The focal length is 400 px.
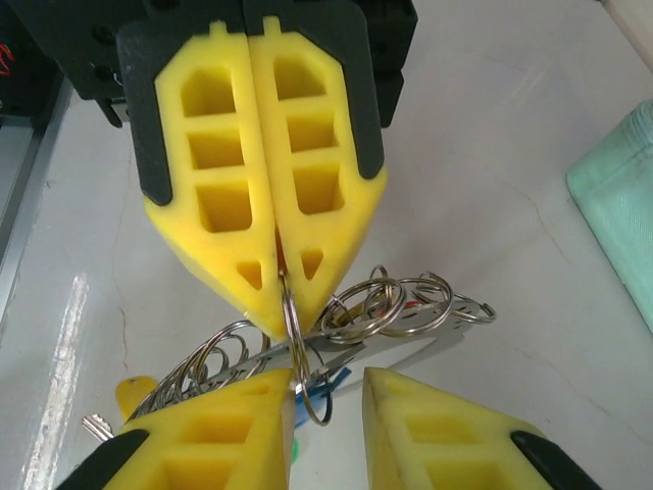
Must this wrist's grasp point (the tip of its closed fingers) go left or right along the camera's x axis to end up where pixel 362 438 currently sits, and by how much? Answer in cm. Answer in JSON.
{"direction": "right", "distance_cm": 2.2}

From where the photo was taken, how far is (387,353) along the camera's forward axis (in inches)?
10.82

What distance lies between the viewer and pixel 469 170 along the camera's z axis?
1.253 feet

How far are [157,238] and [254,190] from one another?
224 millimetres

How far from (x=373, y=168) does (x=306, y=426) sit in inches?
7.92

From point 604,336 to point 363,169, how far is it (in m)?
0.331

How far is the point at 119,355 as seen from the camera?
0.784 ft

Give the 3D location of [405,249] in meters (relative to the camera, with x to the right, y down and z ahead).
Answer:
(0.065, 0.004, 0.321)

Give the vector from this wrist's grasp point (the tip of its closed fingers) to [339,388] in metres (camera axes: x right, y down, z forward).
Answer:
(0.008, 0.058, 0.163)

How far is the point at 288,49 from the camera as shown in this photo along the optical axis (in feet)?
0.283

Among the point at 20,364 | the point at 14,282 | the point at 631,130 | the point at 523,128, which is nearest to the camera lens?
the point at 20,364

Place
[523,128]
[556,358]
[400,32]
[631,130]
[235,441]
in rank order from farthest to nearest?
[523,128]
[631,130]
[556,358]
[400,32]
[235,441]

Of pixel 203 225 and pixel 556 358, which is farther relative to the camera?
pixel 556 358

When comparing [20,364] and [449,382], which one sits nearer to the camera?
[20,364]

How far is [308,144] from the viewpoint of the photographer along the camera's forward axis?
92mm

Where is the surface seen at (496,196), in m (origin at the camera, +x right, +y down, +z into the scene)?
(0.160, -0.045, 0.373)

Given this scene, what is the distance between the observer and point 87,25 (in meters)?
0.094

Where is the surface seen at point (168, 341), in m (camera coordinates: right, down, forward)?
(-0.097, 0.060, 0.249)

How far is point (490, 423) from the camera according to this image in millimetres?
66

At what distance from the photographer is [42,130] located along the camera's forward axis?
307 mm

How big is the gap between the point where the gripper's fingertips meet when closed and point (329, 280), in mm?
28

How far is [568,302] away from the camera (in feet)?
1.079

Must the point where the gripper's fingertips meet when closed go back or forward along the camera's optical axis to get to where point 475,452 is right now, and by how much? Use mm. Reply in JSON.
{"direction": "back", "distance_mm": 35}

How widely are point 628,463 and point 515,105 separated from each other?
0.356 meters

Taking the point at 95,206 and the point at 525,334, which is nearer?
the point at 95,206

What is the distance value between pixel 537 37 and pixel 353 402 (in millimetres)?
551

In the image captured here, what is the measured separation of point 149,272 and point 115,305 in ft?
0.097
